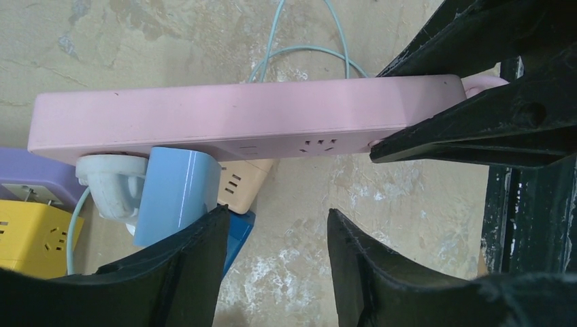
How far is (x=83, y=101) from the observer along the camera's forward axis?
4.95 inches

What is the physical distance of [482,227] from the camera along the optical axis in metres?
0.329

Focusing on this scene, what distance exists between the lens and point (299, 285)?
12.21 inches

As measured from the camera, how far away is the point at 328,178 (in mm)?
309

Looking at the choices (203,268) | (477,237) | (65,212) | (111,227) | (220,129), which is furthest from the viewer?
(477,237)

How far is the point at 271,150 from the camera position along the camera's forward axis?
145 mm

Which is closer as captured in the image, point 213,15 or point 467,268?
point 213,15

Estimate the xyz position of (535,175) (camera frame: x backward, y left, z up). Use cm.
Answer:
(-32.8, -27.6, -1.1)

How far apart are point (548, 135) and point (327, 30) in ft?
0.787

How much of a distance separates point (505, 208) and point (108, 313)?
392 mm

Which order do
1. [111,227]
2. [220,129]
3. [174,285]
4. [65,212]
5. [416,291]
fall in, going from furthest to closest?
[111,227], [65,212], [220,129], [174,285], [416,291]

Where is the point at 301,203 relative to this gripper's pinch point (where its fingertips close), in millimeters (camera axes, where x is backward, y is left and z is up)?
(-159, -17, -15)

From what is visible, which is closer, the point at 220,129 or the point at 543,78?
the point at 543,78

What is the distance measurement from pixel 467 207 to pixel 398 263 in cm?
29.3

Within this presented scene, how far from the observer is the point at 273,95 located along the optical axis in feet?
0.423

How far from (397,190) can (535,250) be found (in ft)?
0.590

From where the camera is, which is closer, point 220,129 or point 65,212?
point 220,129

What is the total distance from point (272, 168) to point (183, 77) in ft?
0.423

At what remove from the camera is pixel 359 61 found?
30.8cm

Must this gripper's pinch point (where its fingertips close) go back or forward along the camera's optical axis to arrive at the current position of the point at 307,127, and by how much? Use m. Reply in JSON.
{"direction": "back", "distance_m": 0.022}

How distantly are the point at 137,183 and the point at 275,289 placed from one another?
217 millimetres

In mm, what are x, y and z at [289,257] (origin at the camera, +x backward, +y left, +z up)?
(-308, 4, -96)

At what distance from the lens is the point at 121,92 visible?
0.417 feet

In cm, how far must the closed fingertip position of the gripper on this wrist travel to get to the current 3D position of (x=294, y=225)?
16.4

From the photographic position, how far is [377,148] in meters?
0.149

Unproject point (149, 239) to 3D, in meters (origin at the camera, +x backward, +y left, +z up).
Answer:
(-0.115, 0.057, -0.029)

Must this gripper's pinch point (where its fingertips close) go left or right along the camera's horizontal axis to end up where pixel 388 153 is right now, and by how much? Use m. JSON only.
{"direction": "right", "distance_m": 0.055}
